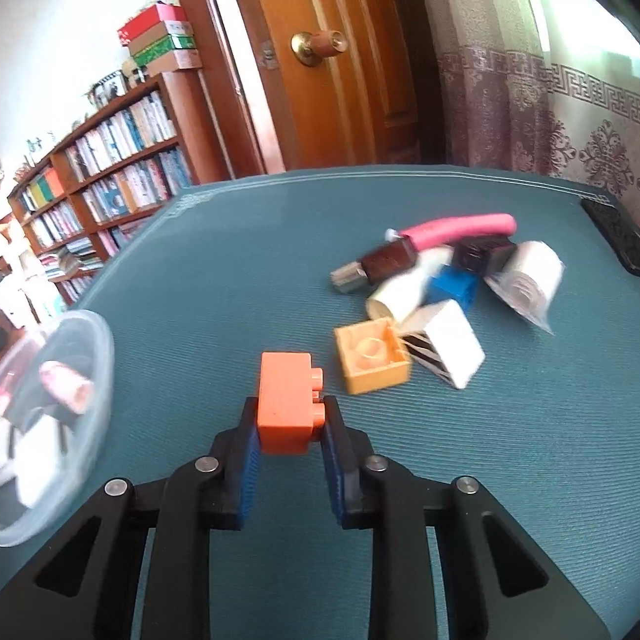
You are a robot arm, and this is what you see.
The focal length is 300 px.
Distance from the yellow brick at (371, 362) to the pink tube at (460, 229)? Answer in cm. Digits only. 13.1
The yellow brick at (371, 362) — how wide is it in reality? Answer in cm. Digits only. 3.3
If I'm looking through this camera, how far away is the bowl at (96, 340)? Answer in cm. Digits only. 19.2
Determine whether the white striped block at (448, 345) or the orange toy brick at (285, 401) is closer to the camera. orange toy brick
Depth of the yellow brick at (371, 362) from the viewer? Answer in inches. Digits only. 5.7
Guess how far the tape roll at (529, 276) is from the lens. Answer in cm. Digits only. 13.2
